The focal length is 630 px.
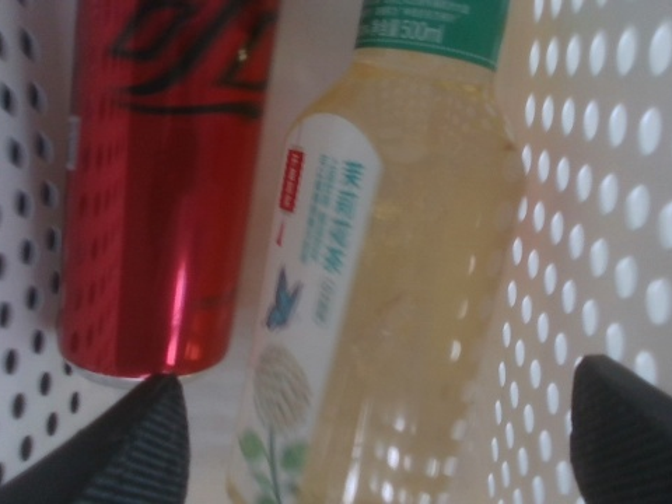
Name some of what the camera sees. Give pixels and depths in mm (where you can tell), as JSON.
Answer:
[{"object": "red can", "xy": [168, 182]}, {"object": "pale-yellow tea bottle", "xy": [378, 266], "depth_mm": 168}, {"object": "dustbin", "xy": [616, 167]}]

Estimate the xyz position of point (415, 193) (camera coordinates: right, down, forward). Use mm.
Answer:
(21, -15, 165)

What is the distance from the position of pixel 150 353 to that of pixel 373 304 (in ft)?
0.262

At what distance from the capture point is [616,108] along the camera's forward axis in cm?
20.8

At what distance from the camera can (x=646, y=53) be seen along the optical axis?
0.206 meters

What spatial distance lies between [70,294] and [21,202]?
3.3cm

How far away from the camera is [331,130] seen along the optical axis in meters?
0.169

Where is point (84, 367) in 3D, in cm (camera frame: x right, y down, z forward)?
(-8.0, 3.7, 20.9)

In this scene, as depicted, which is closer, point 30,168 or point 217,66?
point 217,66

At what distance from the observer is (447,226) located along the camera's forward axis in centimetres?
16.9

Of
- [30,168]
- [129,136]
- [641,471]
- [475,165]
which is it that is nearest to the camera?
[641,471]

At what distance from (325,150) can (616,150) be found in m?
0.107

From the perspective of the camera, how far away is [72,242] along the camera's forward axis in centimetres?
20.5

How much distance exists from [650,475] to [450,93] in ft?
0.362

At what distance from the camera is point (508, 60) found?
0.741 feet

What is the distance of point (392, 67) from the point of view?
169mm

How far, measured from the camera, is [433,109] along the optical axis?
0.167 m

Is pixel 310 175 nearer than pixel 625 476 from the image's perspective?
No
